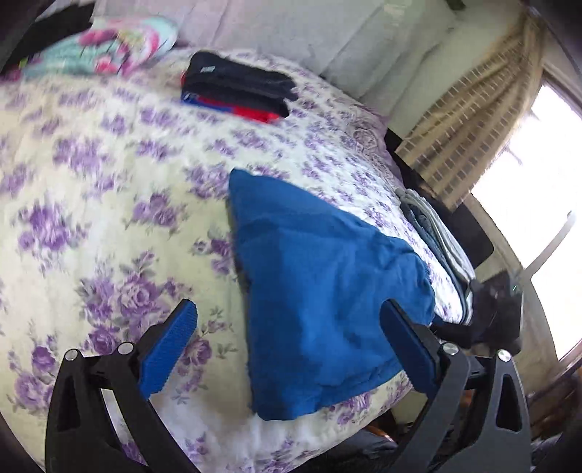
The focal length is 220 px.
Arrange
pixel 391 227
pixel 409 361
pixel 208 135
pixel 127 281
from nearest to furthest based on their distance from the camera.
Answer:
pixel 409 361
pixel 127 281
pixel 208 135
pixel 391 227

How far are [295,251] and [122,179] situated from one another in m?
0.17

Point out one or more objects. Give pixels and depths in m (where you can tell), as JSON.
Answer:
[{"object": "floral bedspread", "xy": [109, 182], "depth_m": 0.150}, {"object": "curtain", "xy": [473, 119]}, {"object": "colourful floral cloth", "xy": [109, 51]}, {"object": "headboard", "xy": [291, 28]}]

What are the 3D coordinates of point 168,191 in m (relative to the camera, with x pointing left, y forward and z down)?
(0.113, 0.186, -0.045)

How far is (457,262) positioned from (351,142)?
57.7 centimetres

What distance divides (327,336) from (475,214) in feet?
3.32

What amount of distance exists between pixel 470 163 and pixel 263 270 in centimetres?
98.5

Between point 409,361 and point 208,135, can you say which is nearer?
point 409,361

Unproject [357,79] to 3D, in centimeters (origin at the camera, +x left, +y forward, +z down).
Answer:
(-31.1, 77.6, -71.3)

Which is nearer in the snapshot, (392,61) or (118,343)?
(118,343)

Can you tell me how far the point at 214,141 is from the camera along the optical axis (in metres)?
0.29

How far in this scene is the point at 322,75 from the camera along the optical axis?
743mm

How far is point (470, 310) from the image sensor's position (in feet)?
1.47

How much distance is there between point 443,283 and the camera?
0.41m

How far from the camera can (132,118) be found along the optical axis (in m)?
0.22

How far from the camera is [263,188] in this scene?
0.18m

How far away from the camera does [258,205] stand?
17.0cm

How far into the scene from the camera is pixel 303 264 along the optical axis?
0.452ft
